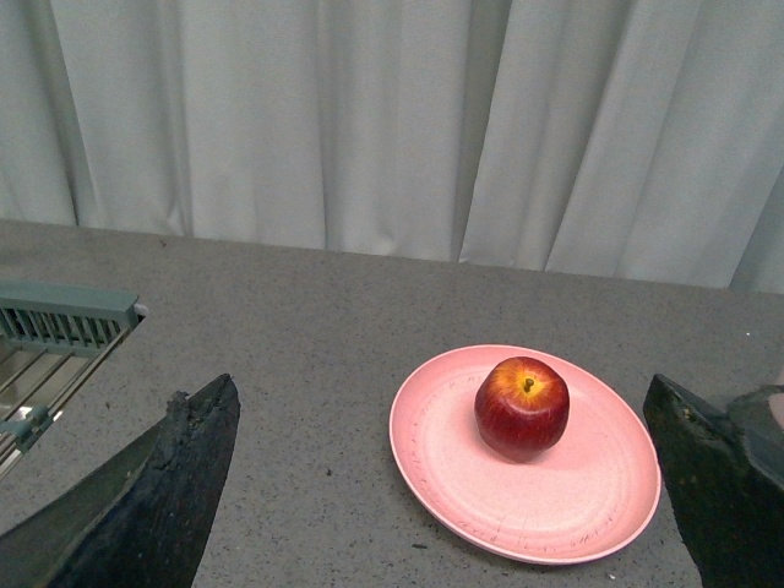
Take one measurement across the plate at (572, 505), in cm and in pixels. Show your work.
Actual size ~ 22.4 cm
Edges: (398, 391), (650, 517)
Size in the image = sqrt((650 - 398)**2 + (517 - 391)**2) = 282 px
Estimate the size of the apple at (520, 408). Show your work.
Actual size ~ 8.2 cm
Edges: (487, 443), (556, 373)
Size in the image = sqrt((556 - 487)**2 + (443 - 373)**2) = 98 px
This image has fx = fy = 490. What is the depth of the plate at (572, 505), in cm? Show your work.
Depth = focal length * actual size / size in the image = 490 * 22.4 / 282 = 38.9 cm
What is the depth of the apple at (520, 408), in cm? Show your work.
Depth = focal length * actual size / size in the image = 490 * 8.2 / 98 = 41.0 cm
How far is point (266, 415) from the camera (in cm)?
46.4
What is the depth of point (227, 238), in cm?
76.8
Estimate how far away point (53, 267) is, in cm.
67.9
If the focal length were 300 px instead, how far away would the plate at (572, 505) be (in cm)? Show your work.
Depth = focal length * actual size / size in the image = 300 * 22.4 / 282 = 23.8 cm
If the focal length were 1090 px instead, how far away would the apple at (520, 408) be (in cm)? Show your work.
Depth = focal length * actual size / size in the image = 1090 * 8.2 / 98 = 91.2 cm
